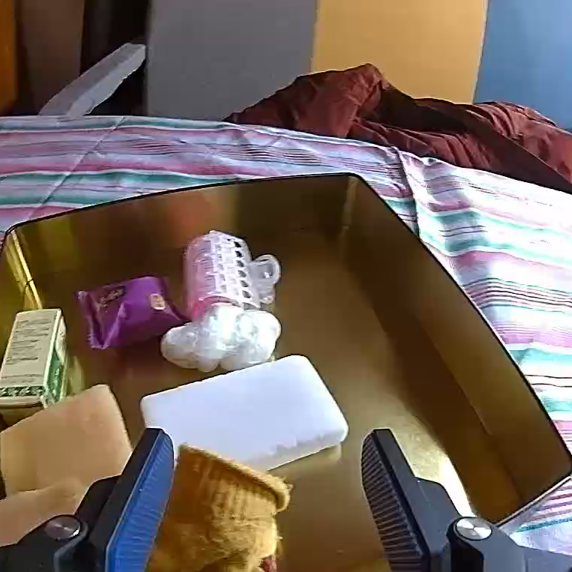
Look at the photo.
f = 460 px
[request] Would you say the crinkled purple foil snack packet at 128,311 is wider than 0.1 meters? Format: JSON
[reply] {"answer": false}
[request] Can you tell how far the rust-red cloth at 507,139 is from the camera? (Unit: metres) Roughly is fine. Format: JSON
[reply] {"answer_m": 0.58}
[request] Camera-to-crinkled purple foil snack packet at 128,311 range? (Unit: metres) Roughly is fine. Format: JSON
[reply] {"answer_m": 0.28}
